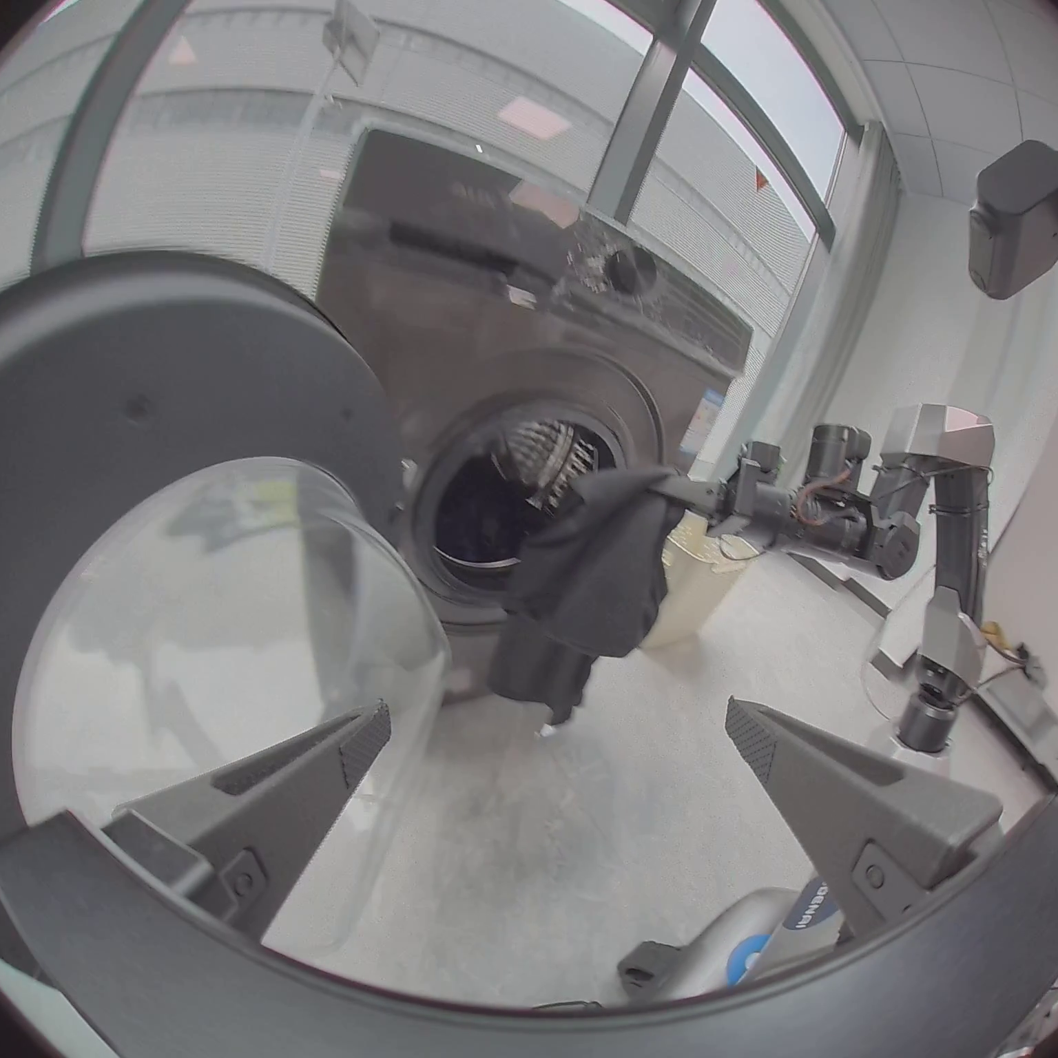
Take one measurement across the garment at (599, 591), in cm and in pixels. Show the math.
Actual span ~ 15.0 cm
Endpoints: (519, 562), (657, 612)
Apparent span = sqrt((657 - 519)**2 + (612 - 562)**2) = 147 px
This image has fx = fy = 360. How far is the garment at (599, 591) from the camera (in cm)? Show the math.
Distance = focal length * actual span / apparent span = 360 * 15.0 / 147 = 36.7 cm
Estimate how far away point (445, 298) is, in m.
0.28
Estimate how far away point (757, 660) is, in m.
1.14
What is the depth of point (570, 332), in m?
0.36
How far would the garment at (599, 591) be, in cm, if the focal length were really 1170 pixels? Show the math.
Distance = focal length * actual span / apparent span = 1170 * 15.0 / 147 = 119.4 cm
